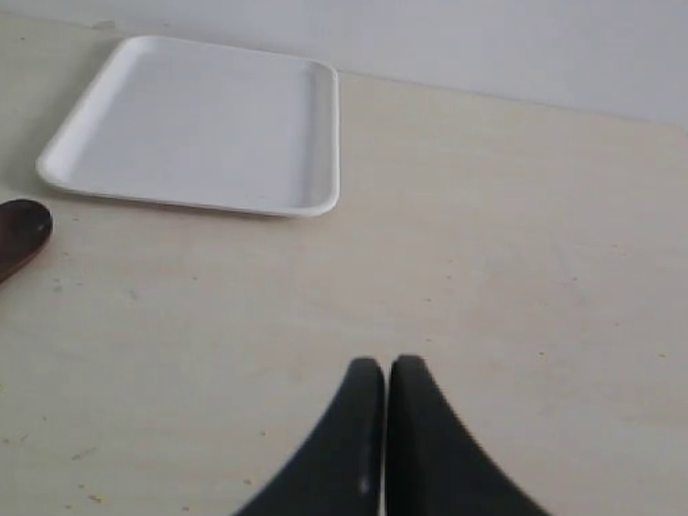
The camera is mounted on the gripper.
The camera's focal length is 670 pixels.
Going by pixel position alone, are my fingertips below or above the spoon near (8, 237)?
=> below
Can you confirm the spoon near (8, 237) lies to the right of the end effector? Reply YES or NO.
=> NO
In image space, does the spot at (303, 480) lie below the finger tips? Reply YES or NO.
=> YES
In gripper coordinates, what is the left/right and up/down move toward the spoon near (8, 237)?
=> 20.9 cm left; 6.4 cm down
